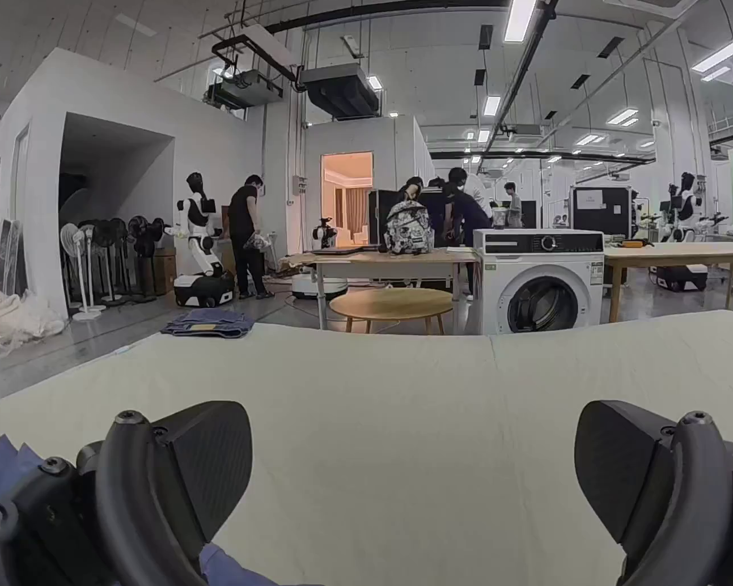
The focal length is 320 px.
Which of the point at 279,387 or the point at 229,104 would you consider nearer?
the point at 279,387

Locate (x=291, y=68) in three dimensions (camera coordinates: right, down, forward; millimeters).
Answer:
(-1576, -4154, 5039)

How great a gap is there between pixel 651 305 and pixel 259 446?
3.918m

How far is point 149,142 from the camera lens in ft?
13.118

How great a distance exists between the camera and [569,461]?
35.9 centimetres

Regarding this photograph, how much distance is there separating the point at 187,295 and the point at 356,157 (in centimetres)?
450.4

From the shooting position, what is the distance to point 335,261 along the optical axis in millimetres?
1553

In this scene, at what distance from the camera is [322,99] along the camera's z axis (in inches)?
197.23

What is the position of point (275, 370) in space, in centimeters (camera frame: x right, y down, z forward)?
(-21.0, 18.0, 72.3)

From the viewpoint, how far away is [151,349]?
2.519 ft

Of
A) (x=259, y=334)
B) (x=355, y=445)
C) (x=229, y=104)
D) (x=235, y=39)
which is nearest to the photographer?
(x=355, y=445)

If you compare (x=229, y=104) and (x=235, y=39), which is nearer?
(x=235, y=39)

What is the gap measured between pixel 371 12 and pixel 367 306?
3706 mm

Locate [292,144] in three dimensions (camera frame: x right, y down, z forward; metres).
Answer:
(-1.527, -2.869, 5.845)

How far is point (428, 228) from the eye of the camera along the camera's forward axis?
5.275ft

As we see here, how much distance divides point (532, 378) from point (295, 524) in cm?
53.7

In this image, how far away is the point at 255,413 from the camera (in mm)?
538

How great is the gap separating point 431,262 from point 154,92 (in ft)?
15.555

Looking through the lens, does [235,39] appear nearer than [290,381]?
No

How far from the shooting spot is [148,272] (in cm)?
394.9

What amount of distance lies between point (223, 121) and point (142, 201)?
2038 millimetres

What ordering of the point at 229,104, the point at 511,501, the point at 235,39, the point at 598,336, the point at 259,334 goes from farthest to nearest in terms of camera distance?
1. the point at 229,104
2. the point at 235,39
3. the point at 259,334
4. the point at 598,336
5. the point at 511,501

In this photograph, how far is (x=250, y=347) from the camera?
0.843 meters
